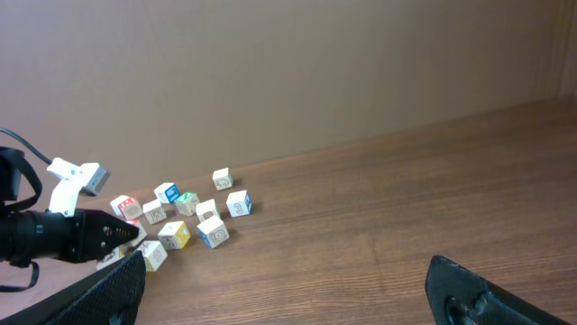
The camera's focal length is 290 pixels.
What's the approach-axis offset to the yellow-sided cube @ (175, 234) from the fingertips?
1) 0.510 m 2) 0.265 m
2
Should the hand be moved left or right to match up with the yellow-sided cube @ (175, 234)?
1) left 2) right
1
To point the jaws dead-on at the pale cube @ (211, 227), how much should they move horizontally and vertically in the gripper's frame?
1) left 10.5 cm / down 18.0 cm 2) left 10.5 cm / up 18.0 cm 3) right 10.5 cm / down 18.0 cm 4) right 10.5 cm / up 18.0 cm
1
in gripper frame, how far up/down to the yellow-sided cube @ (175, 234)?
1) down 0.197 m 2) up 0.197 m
1
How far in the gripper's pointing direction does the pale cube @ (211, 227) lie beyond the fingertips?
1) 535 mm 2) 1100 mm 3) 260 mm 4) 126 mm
3
